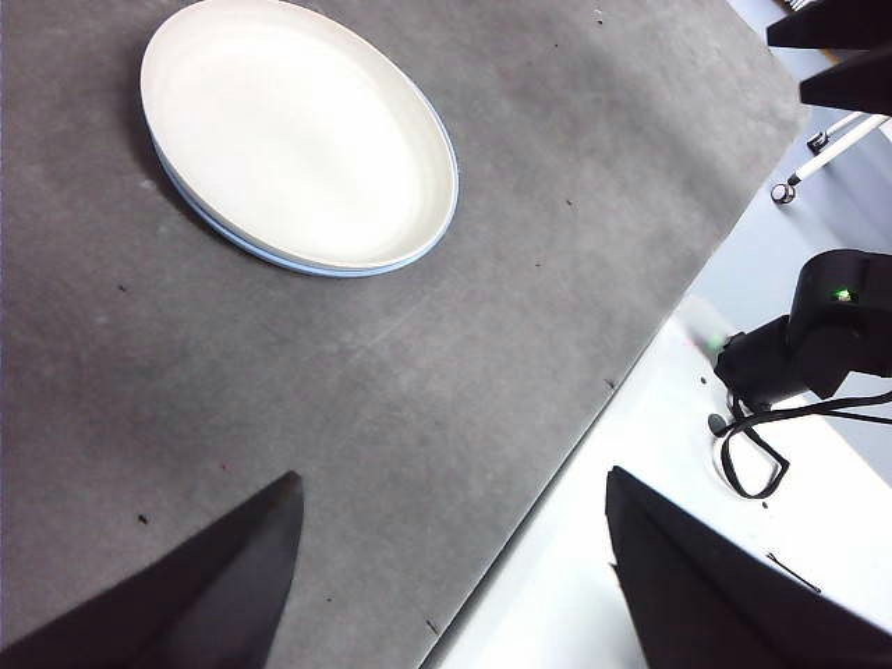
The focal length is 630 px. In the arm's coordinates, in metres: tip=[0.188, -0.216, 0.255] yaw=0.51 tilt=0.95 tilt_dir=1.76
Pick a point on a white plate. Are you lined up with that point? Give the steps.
White plate: at (291, 133)
Where the gripper would land if lowered straight down: (265, 618)
Error right in the image ≈ -0.029 m, ignoring height (the point only appears right of the landing spot because of the viewpoint)
Error up in the image ≈ 0.295 m
Image right, in the arm's axes = (cos(yaw), sin(yaw)) = (cos(0.51), sin(0.51)) = (0.873, 0.488)
Image up, in the arm's axes = (-sin(yaw), cos(yaw)) = (-0.488, 0.873)
Move = error right * image right + error up * image up = -0.029 * (0.873, 0.488) + 0.295 * (-0.488, 0.873) = (-0.169, 0.243) m
New position = tip + move = (0.188, -0.216) + (-0.169, 0.243) = (0.019, 0.027) m
Length of the move = sqrt((-0.169)^2 + 0.243^2) = 0.296 m
Lined up (within 0.02 m)? 0.296 >= 0.02, so no
